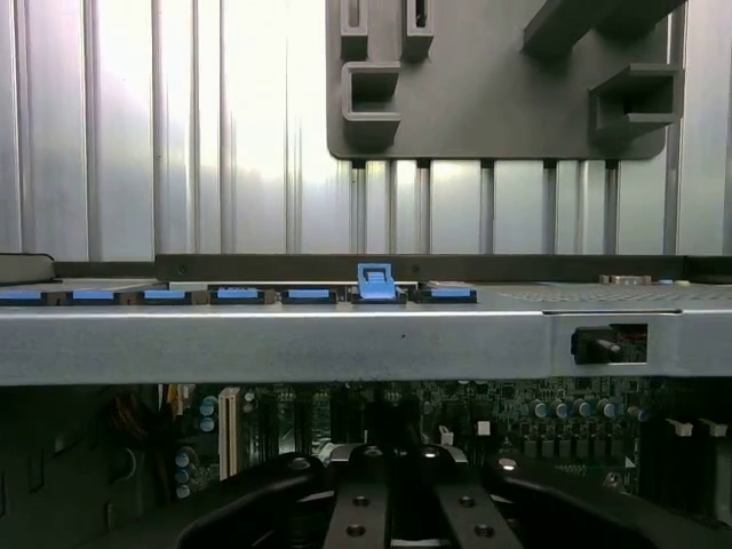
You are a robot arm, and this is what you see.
Euclidean the point at (80, 336)–the point at (444, 348) (centimetres):
8.7
Euclidean the point at (193, 47)–the point at (665, 18) (centimetres):
29.3
Euclidean the point at (40, 60)–the point at (370, 133) (centimetres):
20.6
camera depth of the point at (80, 336) (centimetres):
10.6
camera-to-point at (665, 18) distance (centimetres):
27.8
depth of the point at (193, 47) (centimetres):
27.2
